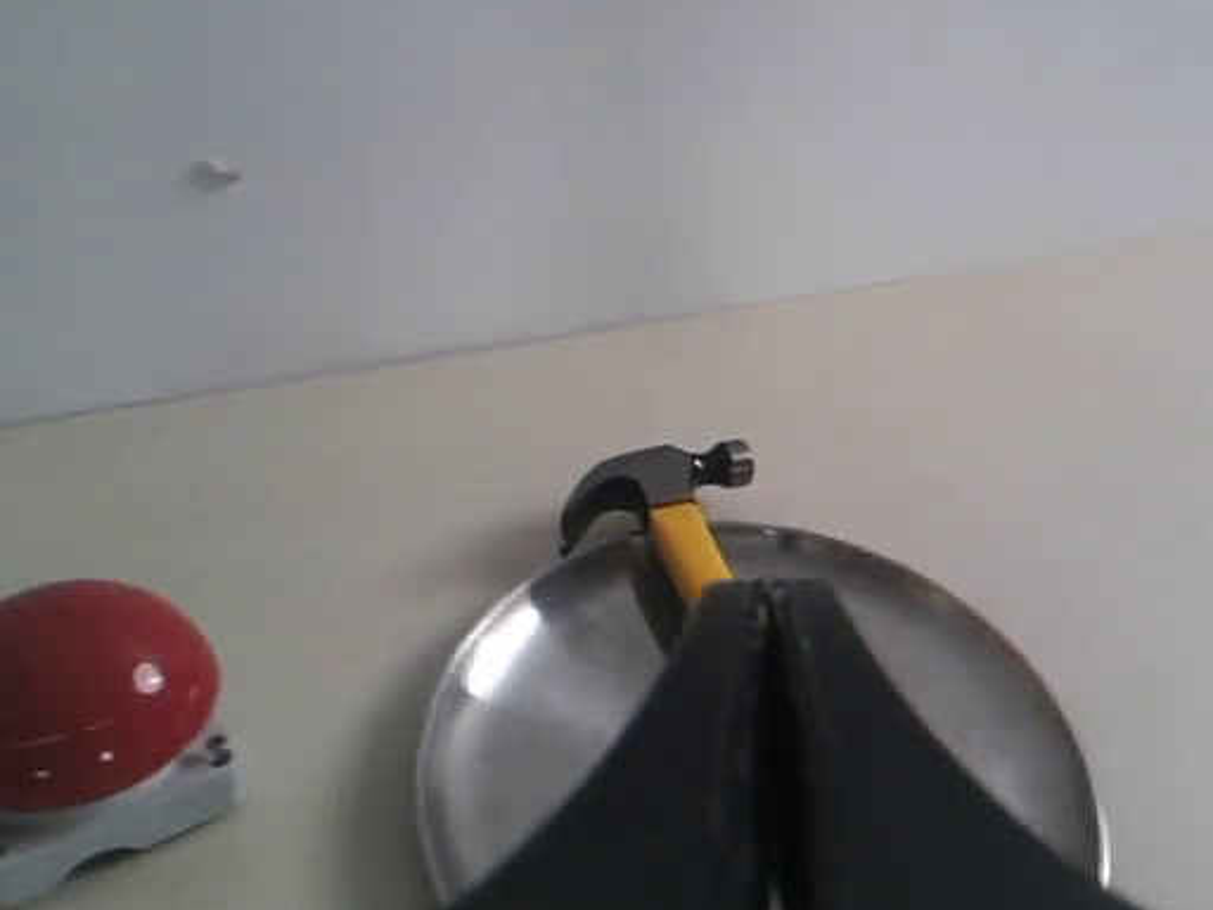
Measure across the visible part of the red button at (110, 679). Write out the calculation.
Actual size ≈ 7.3 cm
Edges: (110, 581), (110, 795)
Apparent size = 795 - 581 = 214 px
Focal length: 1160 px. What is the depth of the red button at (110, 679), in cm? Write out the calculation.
Depth = focal length · actual size / apparent size = 1160 · 7.3 / 214 = 39.6 cm
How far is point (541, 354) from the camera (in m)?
0.693
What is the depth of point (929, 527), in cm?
60.4
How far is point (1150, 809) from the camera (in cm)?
47.5
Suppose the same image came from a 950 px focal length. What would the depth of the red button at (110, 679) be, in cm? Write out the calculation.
Depth = focal length · actual size / apparent size = 950 · 7.3 / 214 = 32.4 cm
